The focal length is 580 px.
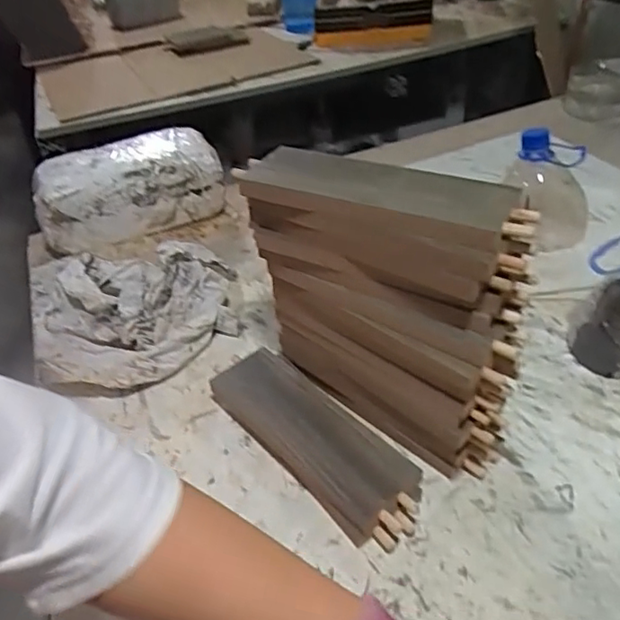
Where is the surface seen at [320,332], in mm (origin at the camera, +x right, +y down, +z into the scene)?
(9, 21, 519)

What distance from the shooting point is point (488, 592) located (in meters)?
0.405

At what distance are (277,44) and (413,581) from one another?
6.780 ft

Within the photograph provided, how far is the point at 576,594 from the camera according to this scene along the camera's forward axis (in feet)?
1.310

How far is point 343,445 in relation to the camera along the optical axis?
0.471 metres

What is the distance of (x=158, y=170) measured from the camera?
0.829 m

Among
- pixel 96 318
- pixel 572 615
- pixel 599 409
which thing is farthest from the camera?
pixel 96 318

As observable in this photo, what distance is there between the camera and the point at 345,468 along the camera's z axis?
0.457 m

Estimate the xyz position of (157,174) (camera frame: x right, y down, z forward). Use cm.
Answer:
(-21.9, -19.4, 82.6)

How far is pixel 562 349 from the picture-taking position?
0.575 metres

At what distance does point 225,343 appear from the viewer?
64.5cm

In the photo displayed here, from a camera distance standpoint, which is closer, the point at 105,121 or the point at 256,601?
the point at 256,601

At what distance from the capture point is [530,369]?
56.6 cm

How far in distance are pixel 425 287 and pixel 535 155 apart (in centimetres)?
33.2

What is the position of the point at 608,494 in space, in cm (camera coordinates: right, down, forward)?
(23.5, 14.5, 45.3)

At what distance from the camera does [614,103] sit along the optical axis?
3.129ft

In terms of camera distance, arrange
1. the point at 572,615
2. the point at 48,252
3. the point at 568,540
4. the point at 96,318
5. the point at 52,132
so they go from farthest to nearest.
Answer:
the point at 52,132
the point at 48,252
the point at 96,318
the point at 568,540
the point at 572,615

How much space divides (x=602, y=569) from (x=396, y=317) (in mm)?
230

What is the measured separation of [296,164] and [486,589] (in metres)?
0.356

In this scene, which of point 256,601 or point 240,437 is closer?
point 256,601

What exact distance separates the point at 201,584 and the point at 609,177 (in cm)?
71.5

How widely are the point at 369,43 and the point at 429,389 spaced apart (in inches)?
59.94

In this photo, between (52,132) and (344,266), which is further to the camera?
(52,132)
